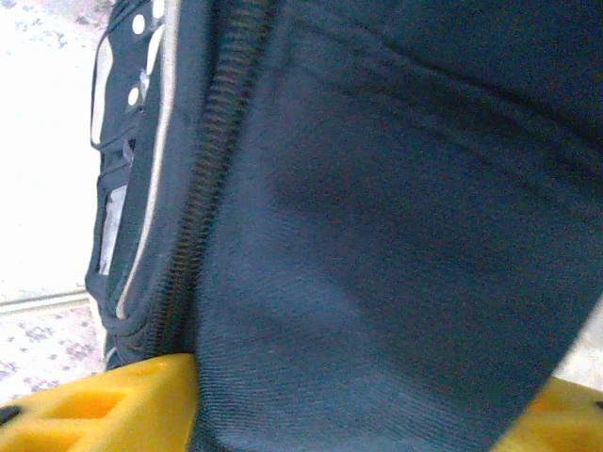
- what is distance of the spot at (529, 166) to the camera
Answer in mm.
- 58 mm
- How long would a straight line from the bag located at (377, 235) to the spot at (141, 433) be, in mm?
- 54 mm
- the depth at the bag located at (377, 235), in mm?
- 66 mm
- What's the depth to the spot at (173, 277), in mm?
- 84 mm
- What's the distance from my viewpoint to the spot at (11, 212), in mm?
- 577 mm
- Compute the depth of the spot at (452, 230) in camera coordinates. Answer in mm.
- 61 mm
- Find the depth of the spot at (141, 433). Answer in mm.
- 64 mm
